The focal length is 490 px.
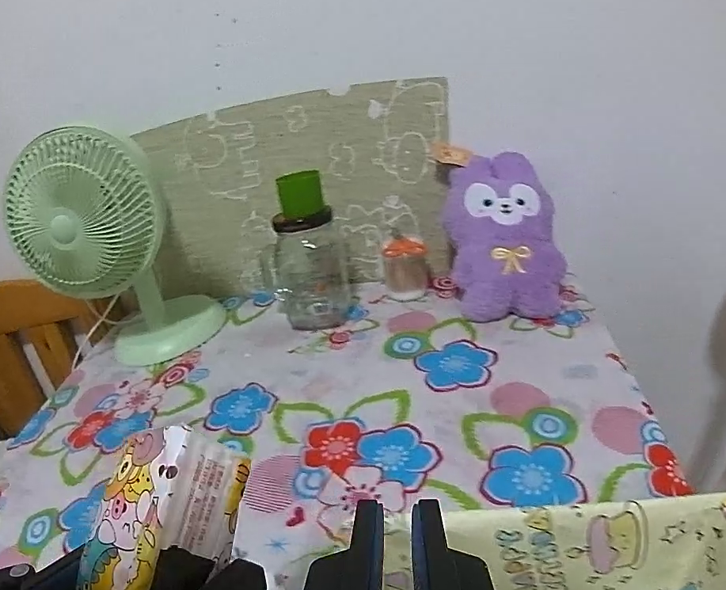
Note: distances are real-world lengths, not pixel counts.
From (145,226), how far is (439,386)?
1.180 feet

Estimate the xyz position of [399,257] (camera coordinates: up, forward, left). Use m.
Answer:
(0.046, 0.600, -0.044)

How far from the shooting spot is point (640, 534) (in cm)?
18.1

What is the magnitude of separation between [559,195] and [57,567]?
672 mm

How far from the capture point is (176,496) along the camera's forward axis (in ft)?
0.34

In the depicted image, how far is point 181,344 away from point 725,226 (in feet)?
2.65

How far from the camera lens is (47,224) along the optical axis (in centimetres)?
46.3

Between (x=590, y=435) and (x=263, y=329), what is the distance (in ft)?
1.37

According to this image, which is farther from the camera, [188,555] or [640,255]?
[640,255]

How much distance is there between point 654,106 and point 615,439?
0.48 metres

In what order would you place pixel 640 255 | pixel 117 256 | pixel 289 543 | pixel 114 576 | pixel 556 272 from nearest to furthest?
pixel 114 576, pixel 289 543, pixel 117 256, pixel 556 272, pixel 640 255

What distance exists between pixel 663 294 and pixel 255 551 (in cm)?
68.2

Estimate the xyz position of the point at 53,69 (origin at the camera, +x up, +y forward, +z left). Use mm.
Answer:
(386, 604, 486)

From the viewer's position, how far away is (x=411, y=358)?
1.653 ft

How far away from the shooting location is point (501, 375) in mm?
453

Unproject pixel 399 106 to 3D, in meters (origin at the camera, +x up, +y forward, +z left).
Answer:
(0.251, 0.612, -0.044)

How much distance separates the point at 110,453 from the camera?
0.43m

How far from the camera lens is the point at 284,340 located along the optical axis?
58.2 cm

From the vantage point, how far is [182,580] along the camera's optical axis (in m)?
0.10

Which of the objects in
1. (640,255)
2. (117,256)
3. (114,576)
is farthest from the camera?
(640,255)

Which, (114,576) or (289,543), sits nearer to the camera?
(114,576)

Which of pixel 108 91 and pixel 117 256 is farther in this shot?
pixel 108 91

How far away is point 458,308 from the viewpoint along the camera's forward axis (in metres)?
0.59
